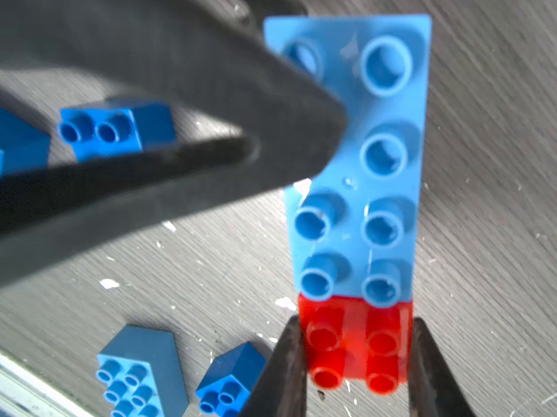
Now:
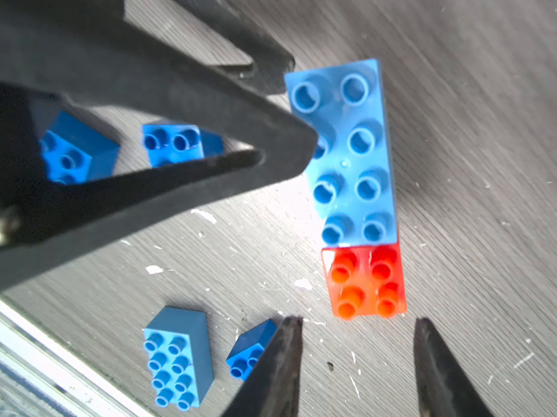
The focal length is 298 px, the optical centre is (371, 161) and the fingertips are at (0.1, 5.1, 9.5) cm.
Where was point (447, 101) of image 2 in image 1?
[468, 74]
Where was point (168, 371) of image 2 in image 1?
[130, 402]
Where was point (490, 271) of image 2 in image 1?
[517, 293]
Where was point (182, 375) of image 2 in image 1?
[146, 406]
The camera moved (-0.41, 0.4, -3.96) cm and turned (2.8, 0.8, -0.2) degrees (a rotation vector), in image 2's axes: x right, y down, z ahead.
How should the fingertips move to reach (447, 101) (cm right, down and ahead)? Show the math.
Same point in image 1: (468, 74)
Lens distortion: small
Without the rotation = (468, 74) rotated by (-2.8, -0.8, 0.2) degrees = (462, 90)
Shift in x = 462 − 447 = 15 px
Pixels from centre = 462 − 371 = 91 px
Depth = (focal length × move right − pixels from centre × move ahead) / shift = (298 × (-0.41) − 91 × (-3.96)) / 15 = (-122.18 − (-360.36)) / 15 = 238.18 / 15 = 15.9 cm
Right of the camera ≈ 4.0 cm
Down from the camera ≈ -3.0 cm
From the fingertips = (right, down, depth) − fingertips = (4.0, -3.0, 15.9) − (0.1, 5.1, 9.5) = (3.9, -8.1, 6.4) cm
Is that point where the fingertips would close? no
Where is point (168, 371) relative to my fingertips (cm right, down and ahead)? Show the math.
Same point in image 1: (130, 402)
Lens distortion: small
Without the rotation = (130, 402) rotated by (-2.8, -0.8, 0.2) degrees = (112, 429)
Shift in y = 429 − 371 = 58 px
Pixels from centre = 429 − 161 = 268 px
Depth = (focal length × move down − pixels from centre × move ahead) / shift = (298 × 0.4 − 268 × (-3.96)) / 58 = (119.2 − (-1061.28)) / 58 = 1180.48 / 58 = 20.4 cm
Right of the camera ≈ -14.0 cm
Down from the camera ≈ 13.5 cm
From the fingertips = (right, down, depth) − fingertips = (-14.0, 13.5, 20.4) − (0.1, 5.1, 9.5) = (-14.1, 8.4, 10.9) cm
Is that point where the fingertips would close? no
